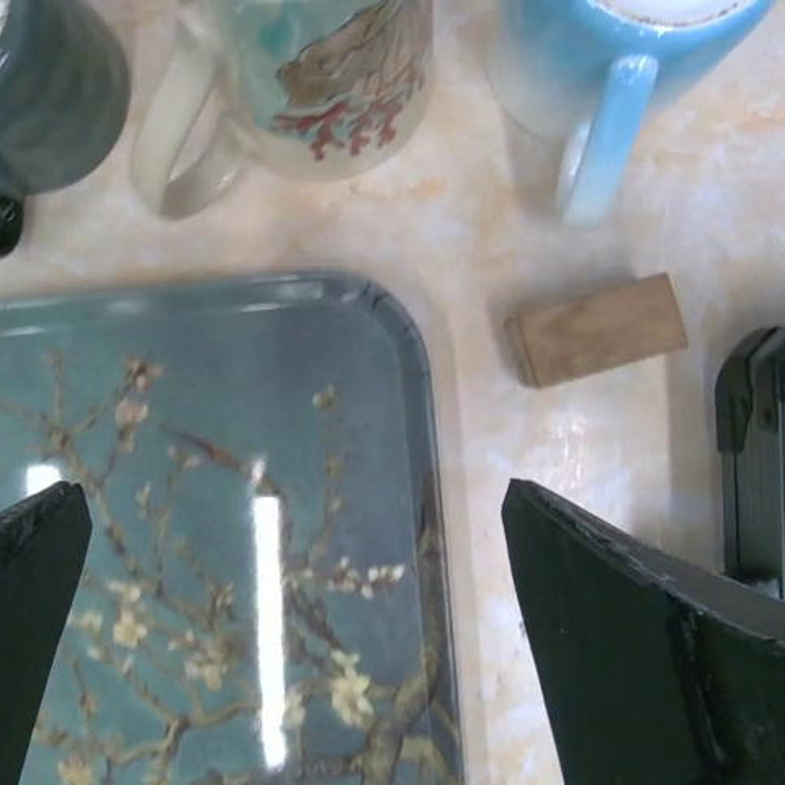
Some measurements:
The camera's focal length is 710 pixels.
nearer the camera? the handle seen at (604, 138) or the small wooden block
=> The handle is in front.
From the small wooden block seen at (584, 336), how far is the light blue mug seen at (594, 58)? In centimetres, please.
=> The distance is about 9.9 cm.
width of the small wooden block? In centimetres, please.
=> 2.8 cm
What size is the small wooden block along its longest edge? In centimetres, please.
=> Best guess, 6.3 cm.
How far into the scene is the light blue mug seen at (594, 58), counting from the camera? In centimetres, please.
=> I'd estimate 22.6 cm.
